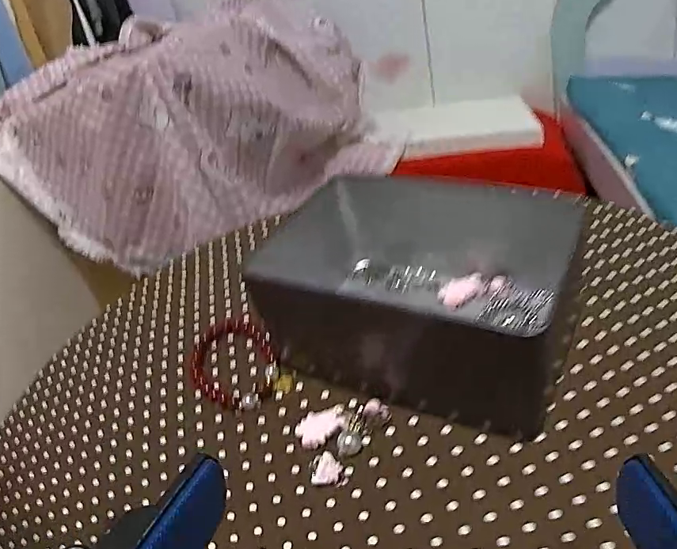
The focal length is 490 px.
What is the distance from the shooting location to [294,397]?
0.246m

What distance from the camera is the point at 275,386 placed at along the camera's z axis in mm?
255

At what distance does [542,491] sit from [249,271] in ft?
0.528

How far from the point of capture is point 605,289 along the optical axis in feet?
0.810

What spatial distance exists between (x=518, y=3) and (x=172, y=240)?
1.131 metres

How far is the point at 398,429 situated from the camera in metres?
0.215

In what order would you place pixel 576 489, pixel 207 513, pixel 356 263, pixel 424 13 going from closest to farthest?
pixel 207 513 → pixel 576 489 → pixel 356 263 → pixel 424 13

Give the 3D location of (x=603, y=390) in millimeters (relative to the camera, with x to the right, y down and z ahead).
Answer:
(122, 53, 198)

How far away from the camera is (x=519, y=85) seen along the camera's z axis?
135.6 cm

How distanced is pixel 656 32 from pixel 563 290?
1.507m

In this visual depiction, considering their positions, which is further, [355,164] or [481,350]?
[355,164]

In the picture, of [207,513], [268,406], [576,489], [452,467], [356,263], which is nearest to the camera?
[207,513]

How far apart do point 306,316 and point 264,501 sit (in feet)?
0.283

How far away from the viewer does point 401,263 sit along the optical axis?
29.7 centimetres

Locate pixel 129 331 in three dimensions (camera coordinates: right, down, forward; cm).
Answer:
(-15.4, 3.7, 33.3)

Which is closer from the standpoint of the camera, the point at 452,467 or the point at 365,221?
the point at 452,467

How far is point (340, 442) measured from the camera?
209mm

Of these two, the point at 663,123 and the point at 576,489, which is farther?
the point at 663,123

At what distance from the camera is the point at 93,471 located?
0.784ft

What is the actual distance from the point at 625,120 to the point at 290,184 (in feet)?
2.754

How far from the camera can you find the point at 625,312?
230mm

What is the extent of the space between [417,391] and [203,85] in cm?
77.3

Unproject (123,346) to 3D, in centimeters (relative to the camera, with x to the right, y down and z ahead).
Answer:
(-15.5, 4.7, 32.3)
